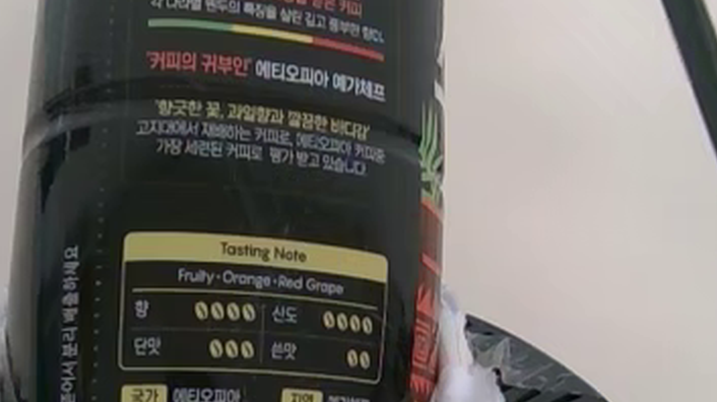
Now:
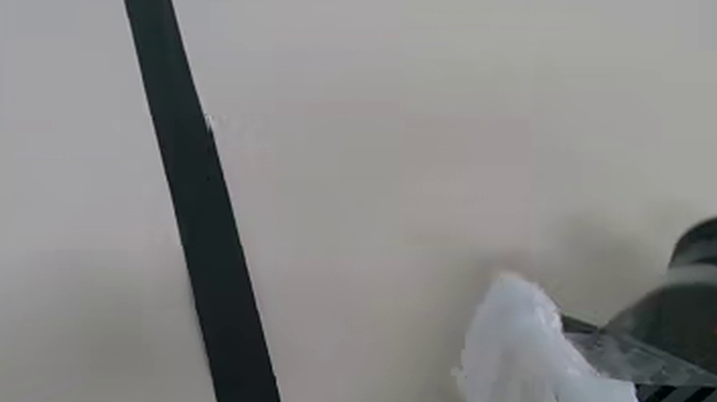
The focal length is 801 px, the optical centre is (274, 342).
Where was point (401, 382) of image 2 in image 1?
out of view
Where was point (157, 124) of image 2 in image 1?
[710, 128]
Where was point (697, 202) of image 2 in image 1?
out of view
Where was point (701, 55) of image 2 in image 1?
out of view
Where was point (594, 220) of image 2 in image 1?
out of view
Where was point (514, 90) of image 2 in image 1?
out of view
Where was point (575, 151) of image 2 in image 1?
out of view
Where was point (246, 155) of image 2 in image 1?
out of view
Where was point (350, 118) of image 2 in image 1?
out of view
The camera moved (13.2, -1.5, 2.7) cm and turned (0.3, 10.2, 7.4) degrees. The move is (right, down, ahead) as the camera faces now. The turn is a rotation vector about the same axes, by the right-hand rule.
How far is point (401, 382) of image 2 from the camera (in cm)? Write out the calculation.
Same point in image 1: out of view, so can't triangulate
Depth by eye ≈ 25.1 cm
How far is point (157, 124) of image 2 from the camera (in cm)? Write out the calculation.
Same point in image 1: (710, 128)
Lens distortion: small
With the camera's turn undone = (710, 128) rotated by (-0.3, -10.2, -7.4) degrees = (512, 106)
Parallax in x = 512 - 157 = 355 px
Pixels from centre = 512 - 274 = 238 px
Depth = (focal length * move right - pixels from centre * move ahead) / parallax = (801 * 13.2 - 238 * 2.7) / 355 = (10573.2 - 642.6) / 355 = 9930.6 / 355 = 28.0 cm
